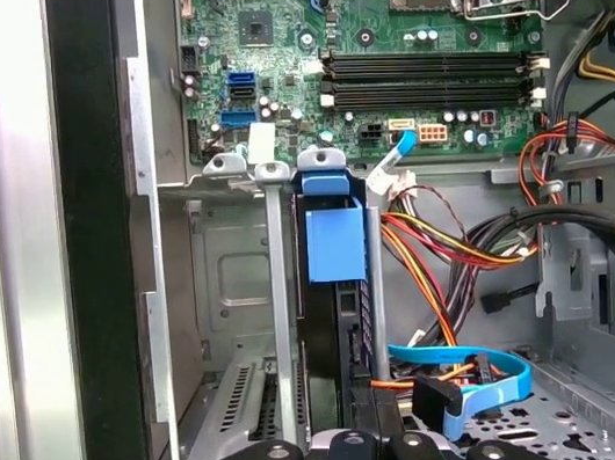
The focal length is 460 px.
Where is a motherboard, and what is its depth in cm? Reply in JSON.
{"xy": [341, 46], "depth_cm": 30.3}
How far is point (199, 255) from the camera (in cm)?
31.2
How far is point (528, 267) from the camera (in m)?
0.34
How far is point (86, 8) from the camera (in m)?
0.14
